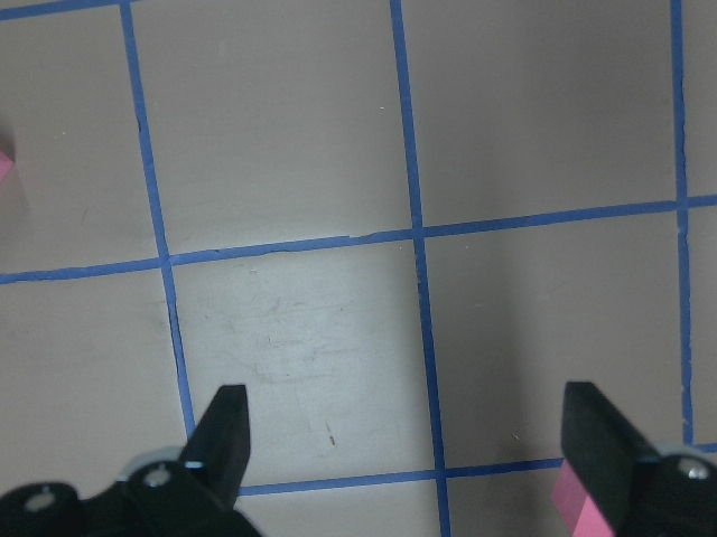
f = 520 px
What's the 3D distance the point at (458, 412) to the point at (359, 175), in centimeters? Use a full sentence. The distance separating the point at (458, 412) and the point at (359, 175) is roughly 24.7 cm.
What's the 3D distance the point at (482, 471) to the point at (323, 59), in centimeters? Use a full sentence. The distance separating the point at (482, 471) and the point at (323, 59) is roughly 41.9 cm.
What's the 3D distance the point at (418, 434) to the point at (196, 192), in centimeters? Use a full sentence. The distance separating the point at (418, 434) and the point at (196, 192) is roughly 31.4 cm.
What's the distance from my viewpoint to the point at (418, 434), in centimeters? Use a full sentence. The camera sees the point at (418, 434) at a depth of 51.3 cm.
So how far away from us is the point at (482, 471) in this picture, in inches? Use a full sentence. Looking through the camera, the point at (482, 471) is about 20.3 in away.
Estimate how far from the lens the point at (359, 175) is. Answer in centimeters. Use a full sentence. The camera sees the point at (359, 175) at a depth of 48.0 cm.
